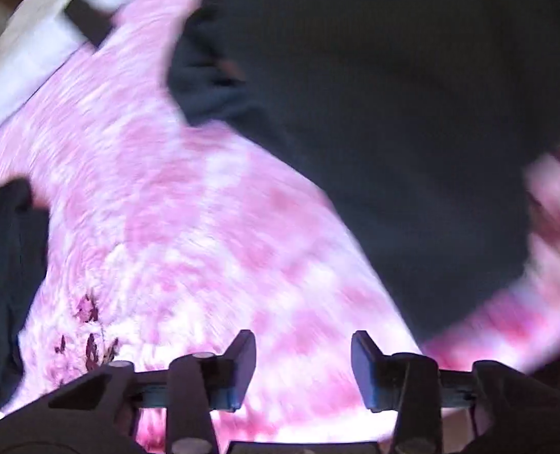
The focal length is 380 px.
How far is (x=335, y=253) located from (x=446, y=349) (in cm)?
9.8

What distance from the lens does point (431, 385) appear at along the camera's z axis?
0.081 meters

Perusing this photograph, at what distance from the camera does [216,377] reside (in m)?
0.098

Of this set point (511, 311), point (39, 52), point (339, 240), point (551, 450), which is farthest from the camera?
point (39, 52)

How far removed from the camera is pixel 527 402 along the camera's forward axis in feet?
0.219

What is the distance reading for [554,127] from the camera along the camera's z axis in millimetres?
206

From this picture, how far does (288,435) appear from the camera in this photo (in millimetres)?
233

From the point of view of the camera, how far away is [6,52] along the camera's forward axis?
27.13 inches

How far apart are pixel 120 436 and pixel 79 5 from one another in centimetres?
84.8

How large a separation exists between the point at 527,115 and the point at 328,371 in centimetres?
22.2

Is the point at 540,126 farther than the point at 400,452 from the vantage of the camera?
Yes

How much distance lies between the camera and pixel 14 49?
67.7 centimetres

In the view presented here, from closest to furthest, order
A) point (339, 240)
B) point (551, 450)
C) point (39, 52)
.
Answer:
point (551, 450), point (339, 240), point (39, 52)

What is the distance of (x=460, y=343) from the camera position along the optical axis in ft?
0.663

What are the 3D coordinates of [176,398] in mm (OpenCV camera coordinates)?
(-24, 38, 78)

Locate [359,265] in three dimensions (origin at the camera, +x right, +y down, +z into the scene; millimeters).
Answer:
(52, 25, 248)

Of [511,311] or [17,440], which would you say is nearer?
[17,440]

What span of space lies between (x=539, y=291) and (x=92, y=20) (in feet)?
2.727

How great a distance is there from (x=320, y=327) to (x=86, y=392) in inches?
7.23

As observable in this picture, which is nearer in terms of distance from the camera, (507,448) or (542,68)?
(507,448)

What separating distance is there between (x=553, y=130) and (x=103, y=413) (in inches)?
11.06

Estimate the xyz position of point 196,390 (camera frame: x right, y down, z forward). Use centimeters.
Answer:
(-2.0, 3.8, 8.3)

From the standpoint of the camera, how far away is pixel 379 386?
0.096 m
